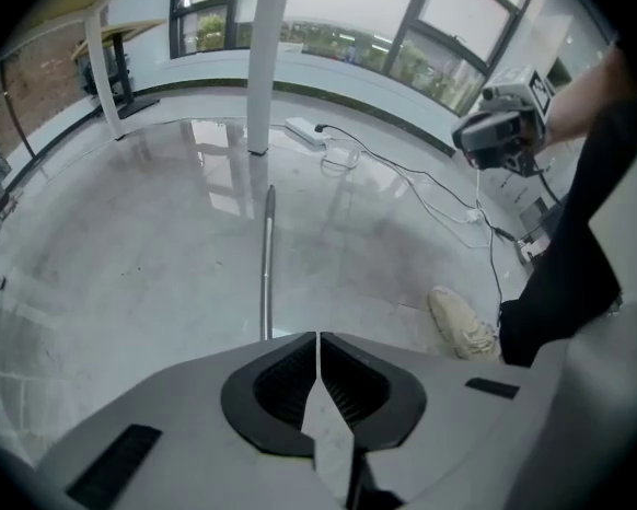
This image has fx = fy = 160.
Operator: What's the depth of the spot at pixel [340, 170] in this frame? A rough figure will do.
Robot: about 520 mm
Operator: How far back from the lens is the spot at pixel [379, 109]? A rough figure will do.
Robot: about 1146 mm
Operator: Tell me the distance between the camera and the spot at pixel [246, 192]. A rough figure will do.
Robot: about 372 mm
